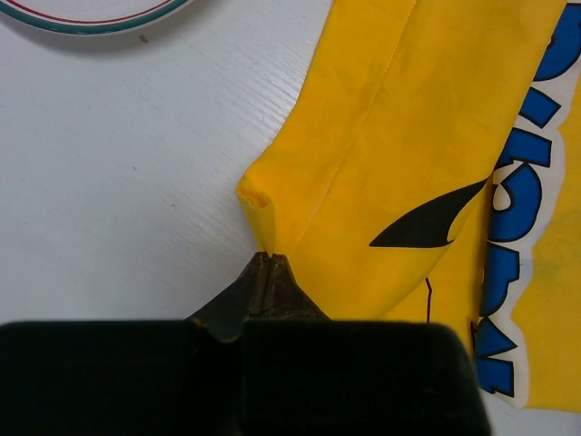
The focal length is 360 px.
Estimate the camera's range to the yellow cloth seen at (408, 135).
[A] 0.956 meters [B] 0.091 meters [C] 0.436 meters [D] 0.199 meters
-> [D]
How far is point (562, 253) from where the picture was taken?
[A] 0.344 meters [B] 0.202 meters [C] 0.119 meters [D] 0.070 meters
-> [B]
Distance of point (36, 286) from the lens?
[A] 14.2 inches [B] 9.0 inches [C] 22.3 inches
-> [B]
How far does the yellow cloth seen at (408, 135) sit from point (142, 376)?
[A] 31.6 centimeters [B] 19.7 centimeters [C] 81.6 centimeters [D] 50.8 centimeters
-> [B]
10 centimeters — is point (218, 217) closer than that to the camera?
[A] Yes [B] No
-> [B]
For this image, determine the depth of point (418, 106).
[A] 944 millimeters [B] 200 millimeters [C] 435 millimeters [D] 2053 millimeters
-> [B]
